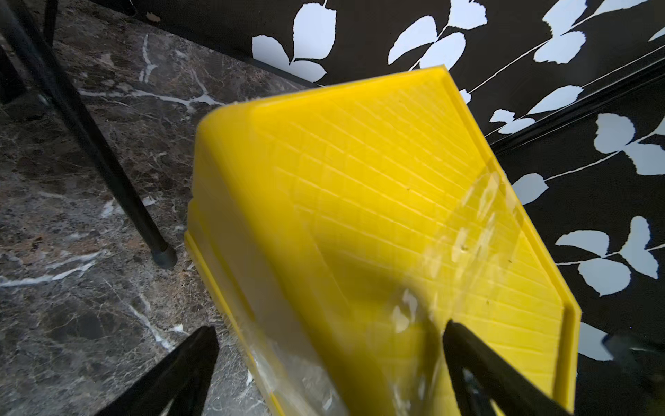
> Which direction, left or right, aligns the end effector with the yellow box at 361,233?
right
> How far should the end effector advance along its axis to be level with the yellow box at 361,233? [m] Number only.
0.015
